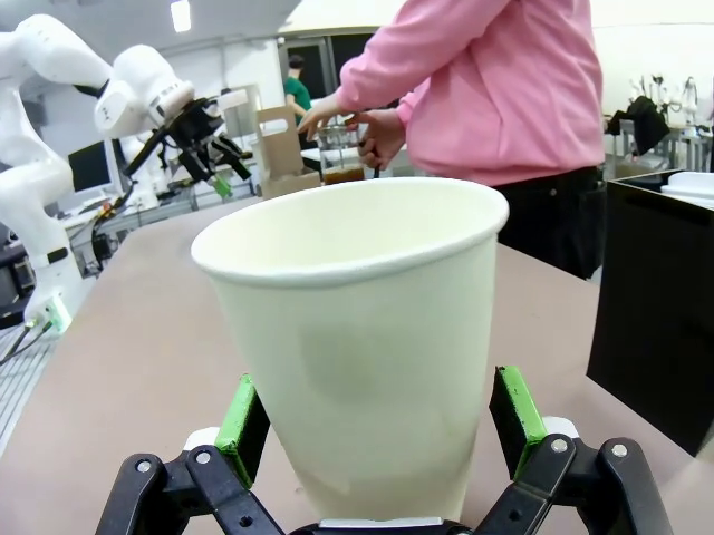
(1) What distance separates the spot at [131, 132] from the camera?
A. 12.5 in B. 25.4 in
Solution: B.
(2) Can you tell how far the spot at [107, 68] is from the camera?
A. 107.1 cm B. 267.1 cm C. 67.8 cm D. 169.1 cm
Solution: C.
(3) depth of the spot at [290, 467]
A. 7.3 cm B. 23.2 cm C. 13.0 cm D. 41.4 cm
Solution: B.
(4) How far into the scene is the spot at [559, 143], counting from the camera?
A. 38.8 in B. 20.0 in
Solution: B.
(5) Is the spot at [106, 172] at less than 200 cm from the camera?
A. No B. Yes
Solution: A.
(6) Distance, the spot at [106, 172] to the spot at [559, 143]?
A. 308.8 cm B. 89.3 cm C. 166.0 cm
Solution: A.
